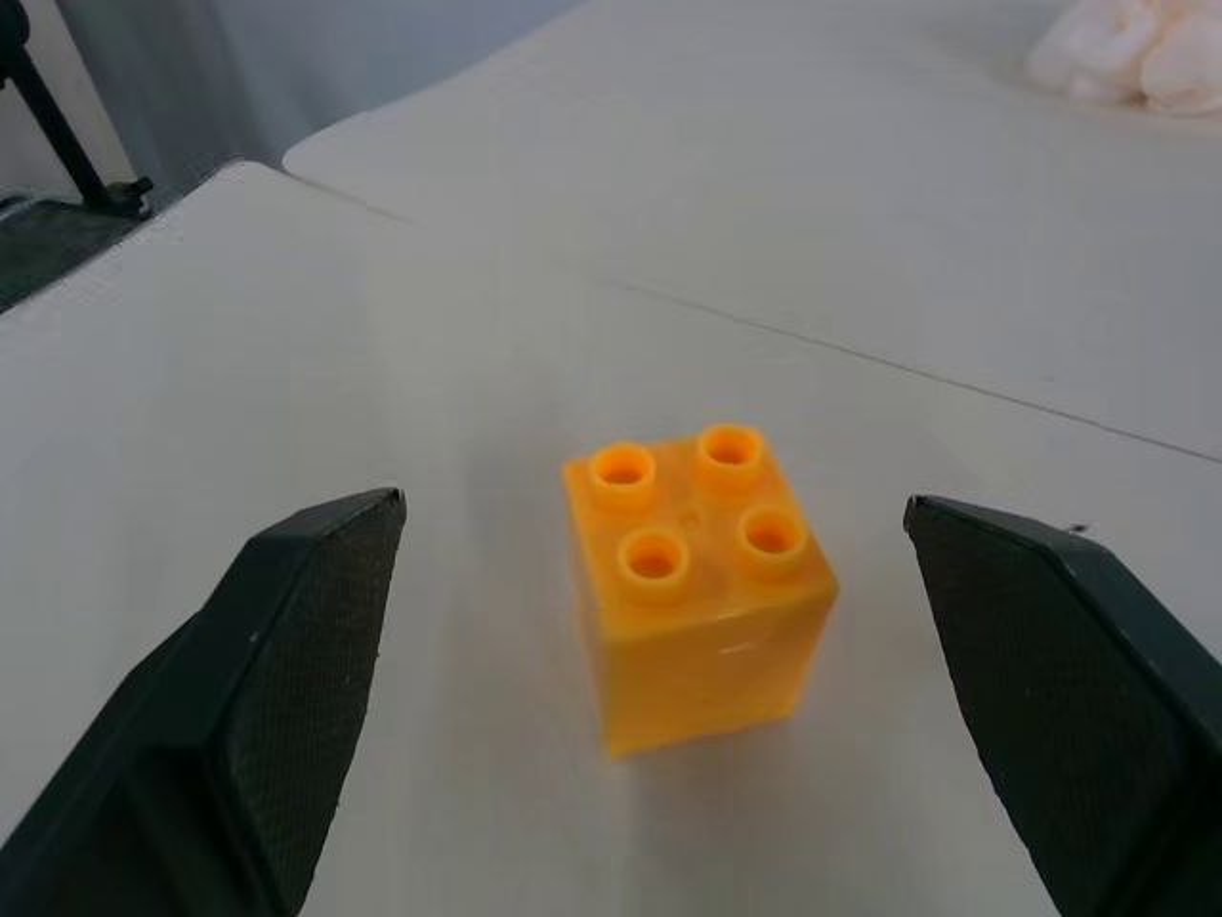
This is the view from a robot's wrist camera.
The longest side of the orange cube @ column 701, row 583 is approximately 48 millimeters.
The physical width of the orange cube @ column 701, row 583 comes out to 33 millimeters.
